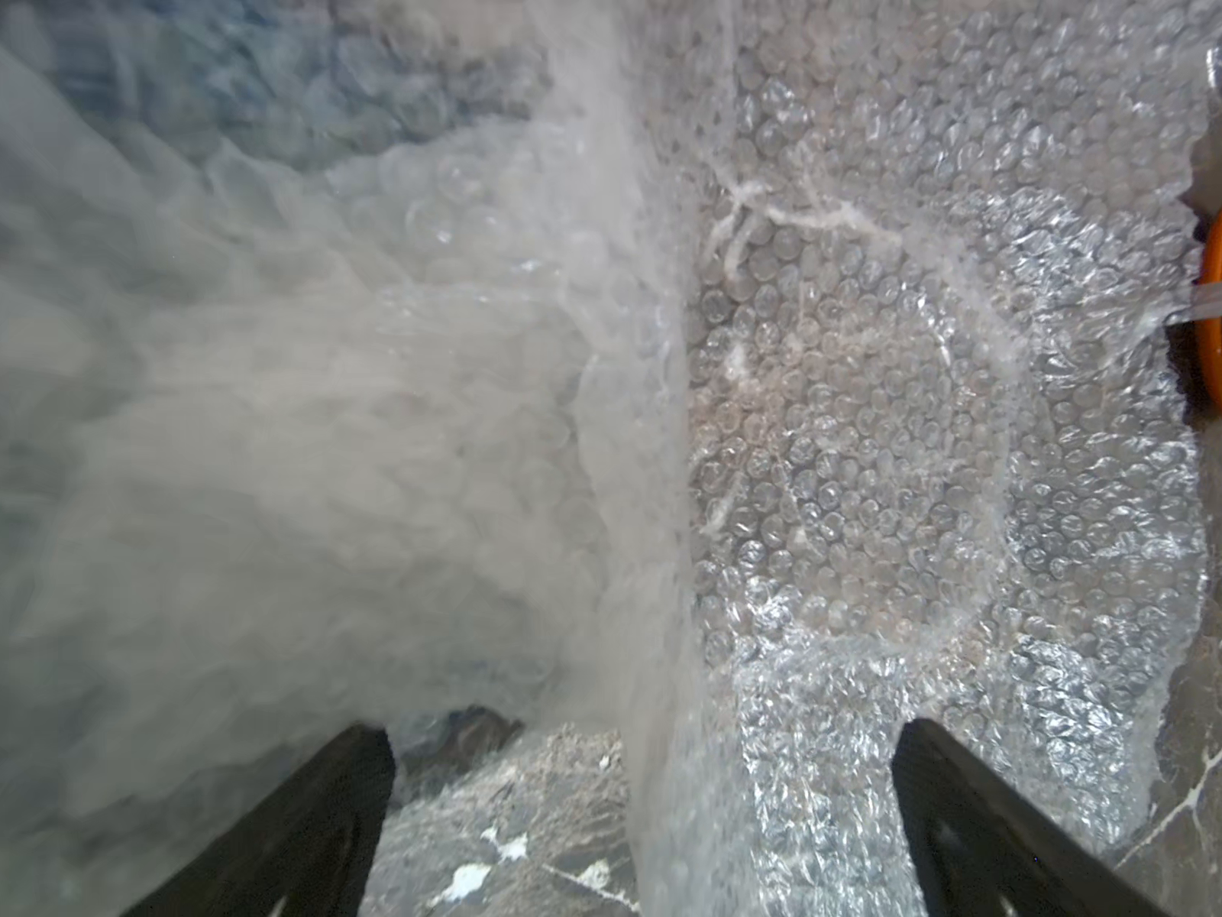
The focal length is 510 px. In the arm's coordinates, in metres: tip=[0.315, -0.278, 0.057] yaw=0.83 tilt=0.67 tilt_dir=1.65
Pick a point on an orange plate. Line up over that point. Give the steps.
Orange plate: at (1212, 272)
Where the gripper would land: (559, 664)
Offset right in the image ≈ 0.354 m
Offset up in the image ≈ 0.141 m
Image right, in the arm's axes = (cos(yaw), sin(yaw)) = (cos(0.83), sin(0.83)) = (0.675, 0.738)
Image up, in the arm's axes = (-sin(yaw), cos(yaw)) = (-0.738, 0.675)
Move = offset right × image right + offset up × image up = 0.354 × (0.675, 0.738) + 0.141 × (-0.738, 0.675) = (0.135, 0.356) m
New position = tip + move = (0.315, -0.278) + (0.135, 0.356) = (0.450, 0.078) m
Distance to move = √(0.135² + 0.356²) = 0.381 m
Lined up already (within 0.02 m)? 0.381 ≥ 0.02, so no
